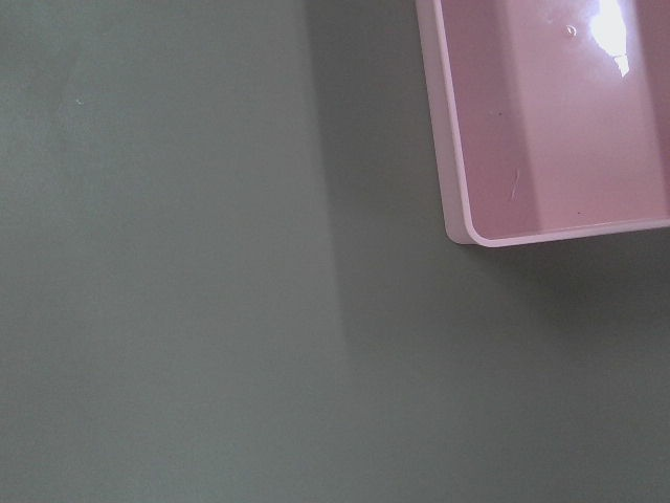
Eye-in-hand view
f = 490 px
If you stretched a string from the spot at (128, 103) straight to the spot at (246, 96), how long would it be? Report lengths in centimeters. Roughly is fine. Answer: ~10 centimeters
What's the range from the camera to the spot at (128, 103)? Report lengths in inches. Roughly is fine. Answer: ~15 inches
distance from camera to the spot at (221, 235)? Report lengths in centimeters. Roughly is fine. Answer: ~38 centimeters
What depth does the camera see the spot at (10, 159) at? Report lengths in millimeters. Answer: ~390 millimeters
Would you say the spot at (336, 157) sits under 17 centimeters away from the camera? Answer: No
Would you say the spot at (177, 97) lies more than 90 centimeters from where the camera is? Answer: No
